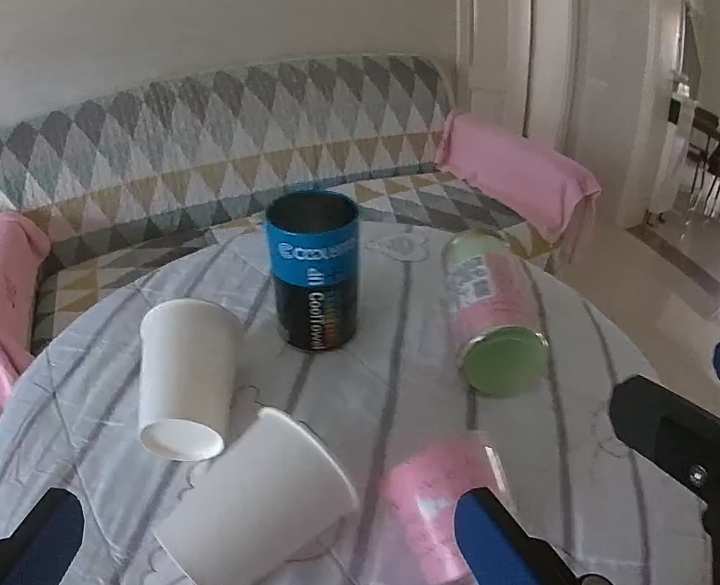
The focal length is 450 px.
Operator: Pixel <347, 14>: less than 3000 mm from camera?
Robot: yes
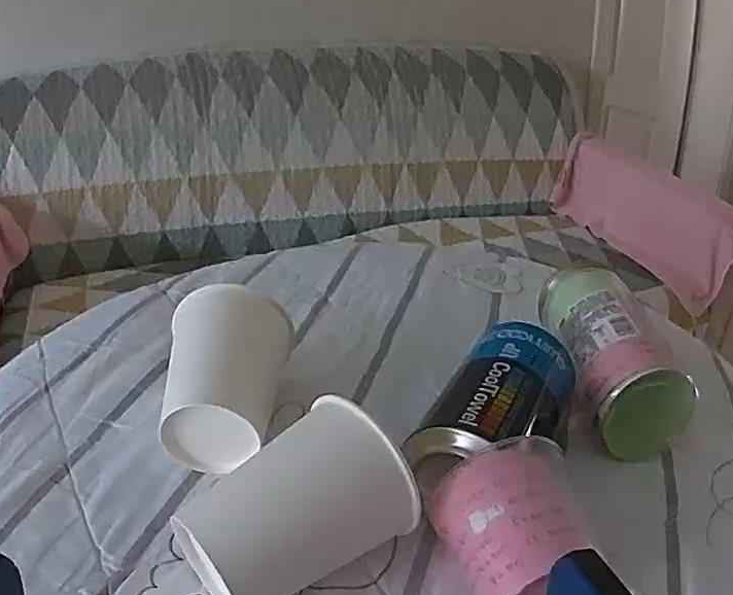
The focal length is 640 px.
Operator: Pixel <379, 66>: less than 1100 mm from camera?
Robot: no
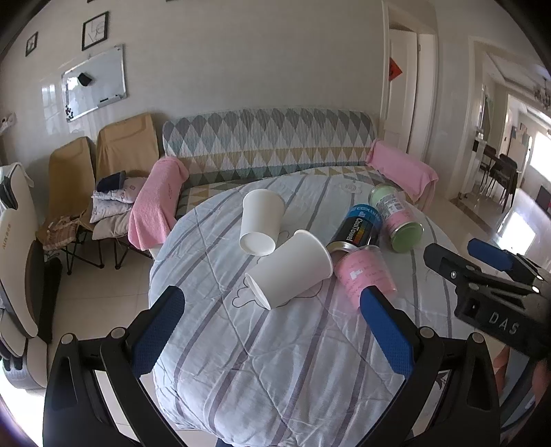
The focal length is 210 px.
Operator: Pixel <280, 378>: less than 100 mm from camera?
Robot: no
